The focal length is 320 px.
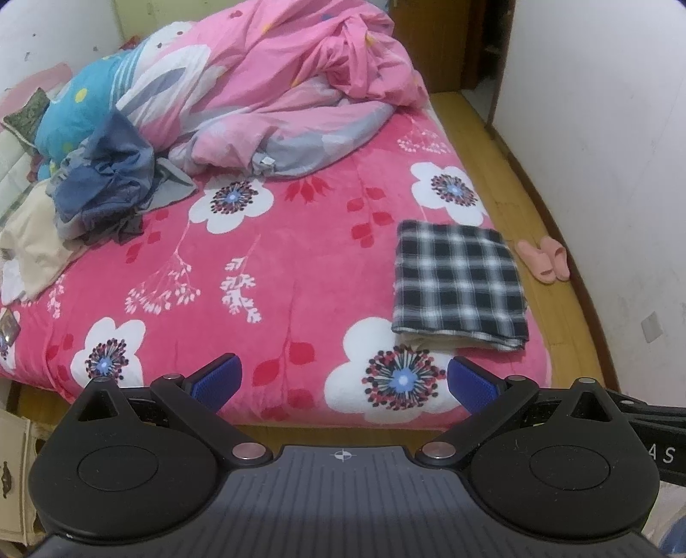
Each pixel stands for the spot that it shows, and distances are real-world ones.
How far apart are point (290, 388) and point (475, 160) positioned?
5.498 ft

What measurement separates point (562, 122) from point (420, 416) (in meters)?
1.399

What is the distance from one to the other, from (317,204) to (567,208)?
3.776 feet

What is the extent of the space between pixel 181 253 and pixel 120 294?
0.187 metres

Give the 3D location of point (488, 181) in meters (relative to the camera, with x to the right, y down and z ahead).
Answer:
(0.777, -0.542, 1.527)

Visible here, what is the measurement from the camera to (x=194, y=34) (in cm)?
67.8

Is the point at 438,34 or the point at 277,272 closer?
the point at 277,272

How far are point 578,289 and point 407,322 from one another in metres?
1.093

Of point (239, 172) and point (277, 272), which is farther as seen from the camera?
point (239, 172)

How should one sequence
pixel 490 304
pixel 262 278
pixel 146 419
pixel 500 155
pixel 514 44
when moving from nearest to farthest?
pixel 146 419 → pixel 490 304 → pixel 262 278 → pixel 514 44 → pixel 500 155

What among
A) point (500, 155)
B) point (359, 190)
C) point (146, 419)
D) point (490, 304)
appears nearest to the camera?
point (146, 419)

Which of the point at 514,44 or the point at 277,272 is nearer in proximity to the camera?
the point at 277,272

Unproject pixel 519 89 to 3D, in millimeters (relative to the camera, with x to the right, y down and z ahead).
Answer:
(985, -1089, 1347)

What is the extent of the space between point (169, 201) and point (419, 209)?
69.9cm

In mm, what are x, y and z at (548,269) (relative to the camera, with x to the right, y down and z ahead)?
(871, -56, 1153)

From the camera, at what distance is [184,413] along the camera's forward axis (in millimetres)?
74

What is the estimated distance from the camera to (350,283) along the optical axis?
62.1 cm

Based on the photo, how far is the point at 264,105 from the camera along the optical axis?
843mm

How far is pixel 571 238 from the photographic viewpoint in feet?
3.775

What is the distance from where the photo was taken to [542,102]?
1172 mm

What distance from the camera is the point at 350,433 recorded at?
2.860 ft

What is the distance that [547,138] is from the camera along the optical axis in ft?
3.974

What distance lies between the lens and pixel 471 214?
724mm
